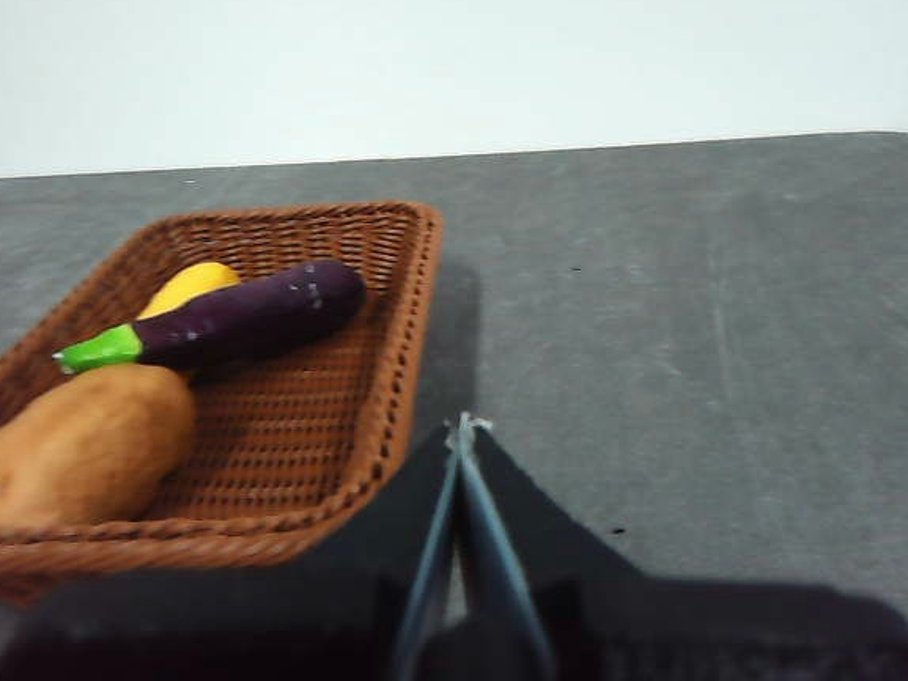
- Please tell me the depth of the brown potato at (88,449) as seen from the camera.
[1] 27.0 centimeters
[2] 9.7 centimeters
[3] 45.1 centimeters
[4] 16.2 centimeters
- 1
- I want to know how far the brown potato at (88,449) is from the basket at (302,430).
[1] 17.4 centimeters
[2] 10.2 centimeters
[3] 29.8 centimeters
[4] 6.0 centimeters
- 2
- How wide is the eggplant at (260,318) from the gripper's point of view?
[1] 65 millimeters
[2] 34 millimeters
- 2
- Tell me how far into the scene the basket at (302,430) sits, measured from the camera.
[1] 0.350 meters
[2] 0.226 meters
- 1
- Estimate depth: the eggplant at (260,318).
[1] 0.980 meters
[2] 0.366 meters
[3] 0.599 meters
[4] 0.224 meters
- 2
